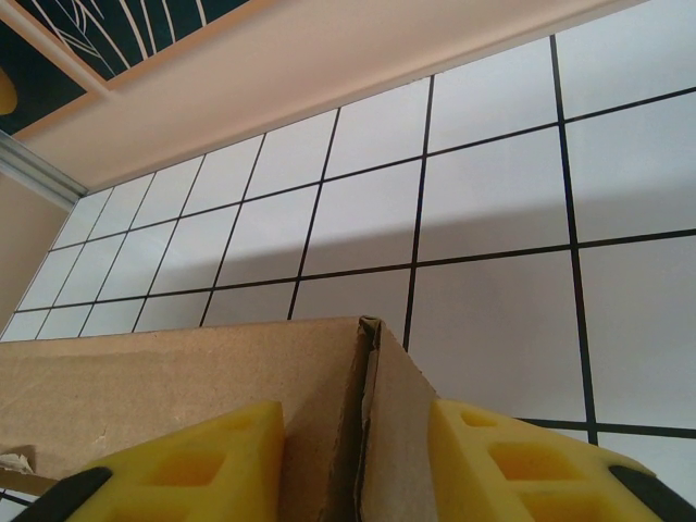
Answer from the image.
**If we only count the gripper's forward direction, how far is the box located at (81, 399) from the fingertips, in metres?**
Approx. 0.036 metres.

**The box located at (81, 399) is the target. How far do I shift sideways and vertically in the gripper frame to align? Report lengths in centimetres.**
Left: 8.9 centimetres / down: 2.8 centimetres.

